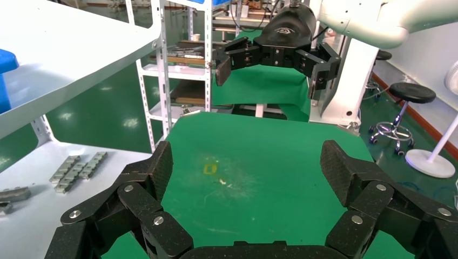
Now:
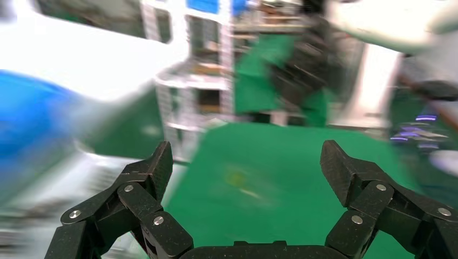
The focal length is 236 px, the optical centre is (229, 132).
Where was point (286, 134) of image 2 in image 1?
[269, 128]
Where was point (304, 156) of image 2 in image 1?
[284, 148]
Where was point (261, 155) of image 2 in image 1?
[240, 146]
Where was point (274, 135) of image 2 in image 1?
[254, 126]
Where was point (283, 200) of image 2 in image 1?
[262, 192]
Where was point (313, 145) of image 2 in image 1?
[293, 138]
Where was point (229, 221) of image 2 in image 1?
[205, 213]
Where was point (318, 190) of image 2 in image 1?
[297, 182]
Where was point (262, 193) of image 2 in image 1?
[240, 185]
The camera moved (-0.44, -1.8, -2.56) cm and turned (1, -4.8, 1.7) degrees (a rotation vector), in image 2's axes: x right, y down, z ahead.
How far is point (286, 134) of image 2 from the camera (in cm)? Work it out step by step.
Same point in image 1: (269, 128)
Lens distortion: small
Without the rotation = (269, 128) rotated by (-1, 4.8, -1.7) degrees = (290, 131)
Parallax in x = 290 - 286 = 4 px, too small to triangulate
Estimated depth: about 80.3 cm
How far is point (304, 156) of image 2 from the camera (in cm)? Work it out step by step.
Same point in image 1: (284, 148)
Lens distortion: small
Without the rotation = (284, 148) rotated by (-1, 4.8, -1.7) degrees = (306, 151)
Parallax in y = 151 - 156 = -5 px, too small to triangulate
Estimated depth: about 70.3 cm
